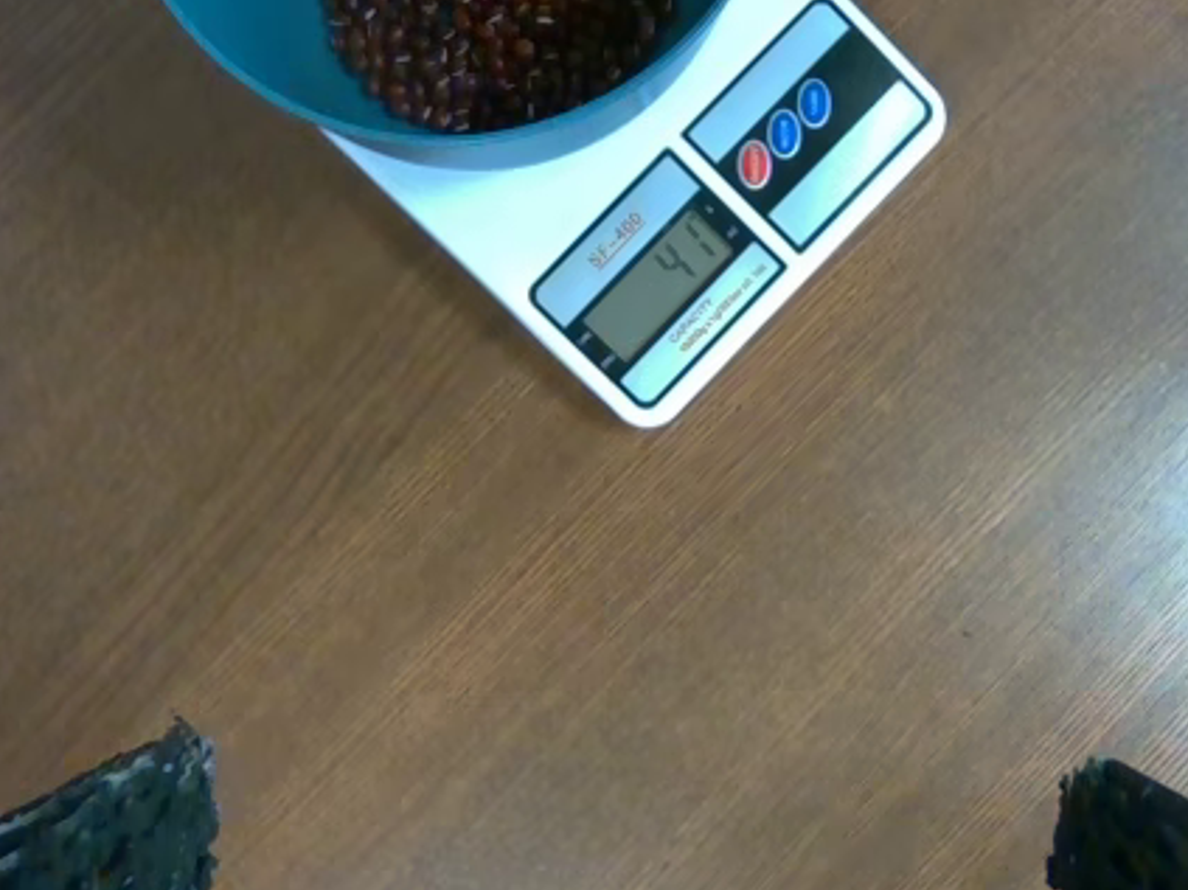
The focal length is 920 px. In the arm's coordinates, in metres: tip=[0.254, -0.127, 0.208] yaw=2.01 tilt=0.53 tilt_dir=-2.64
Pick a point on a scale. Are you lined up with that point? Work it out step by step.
Scale: at (644, 242)
Spot straight below the gripper: (667, 626)
Error right in the picture ≈ -0.009 m
Error up in the picture ≈ 0.127 m
Picture right, in the arm's axes = (cos(yaw), sin(yaw)) = (cos(2.01), sin(2.01)) = (-0.425, 0.905)
Picture up, in the arm's axes = (-sin(yaw), cos(yaw)) = (-0.905, -0.425)
Move = error right · picture right + error up · picture up = -0.009 · (-0.425, 0.905) + 0.127 · (-0.905, -0.425) = (-0.111, -0.062) m
New position = tip + move = (0.254, -0.127) + (-0.111, -0.062) = (0.143, -0.189) m
Distance to move = √((-0.111)² + (-0.062)²) = 0.127 m
Lined up (within 0.02 m)? 0.127 ≥ 0.02, so no
